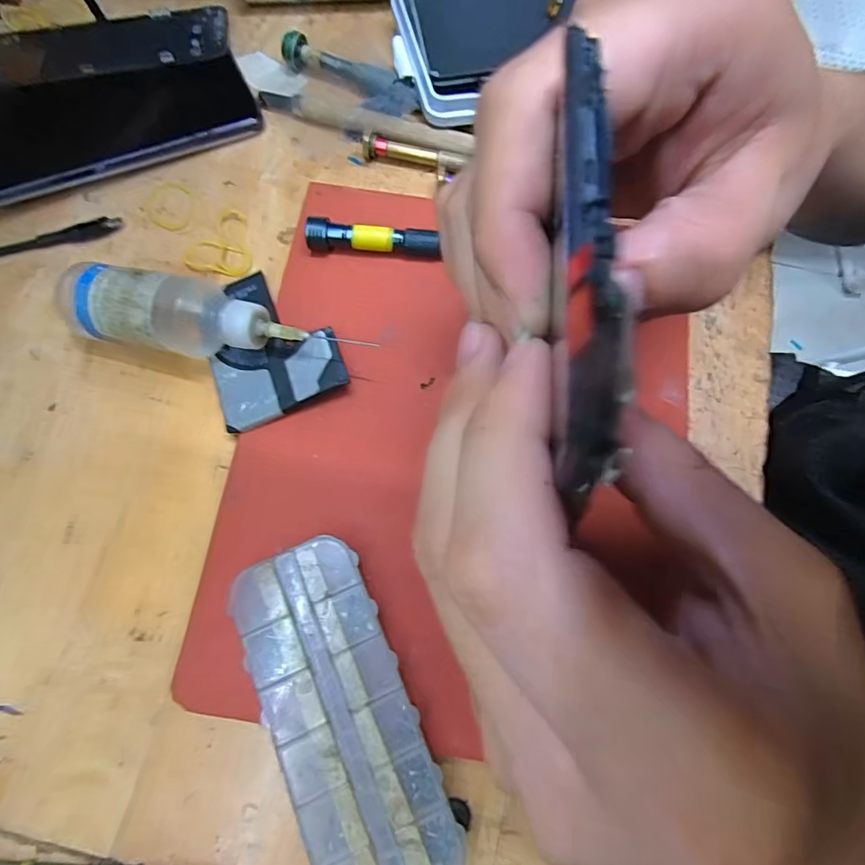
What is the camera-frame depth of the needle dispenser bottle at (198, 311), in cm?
21.8
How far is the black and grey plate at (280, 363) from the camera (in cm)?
22.7
